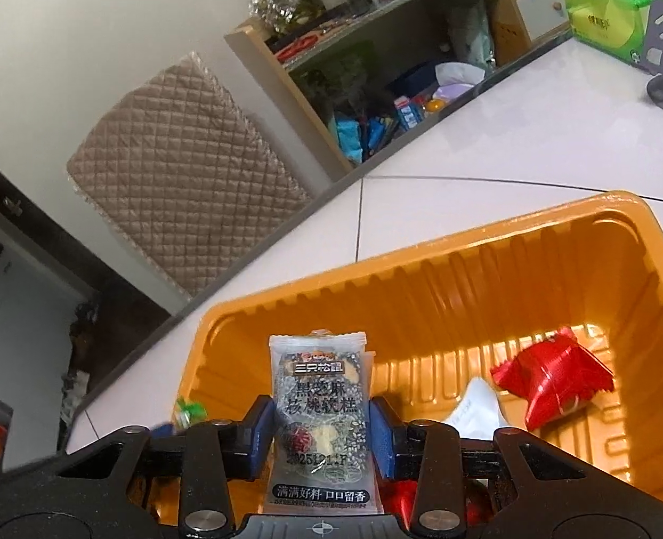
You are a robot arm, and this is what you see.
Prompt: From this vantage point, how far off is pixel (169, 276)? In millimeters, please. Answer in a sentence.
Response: Pixel (169, 276) is at a depth of 995 mm.

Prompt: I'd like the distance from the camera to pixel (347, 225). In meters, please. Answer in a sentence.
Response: The depth of pixel (347, 225) is 0.361 m.

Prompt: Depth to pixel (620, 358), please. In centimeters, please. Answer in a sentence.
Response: Pixel (620, 358) sits 16.0 cm from the camera.

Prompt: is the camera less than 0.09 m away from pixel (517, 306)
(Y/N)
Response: N

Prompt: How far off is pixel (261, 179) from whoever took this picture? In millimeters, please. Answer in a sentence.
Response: The camera sees pixel (261, 179) at a depth of 949 mm.

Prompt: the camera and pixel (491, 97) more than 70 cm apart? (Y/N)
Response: N

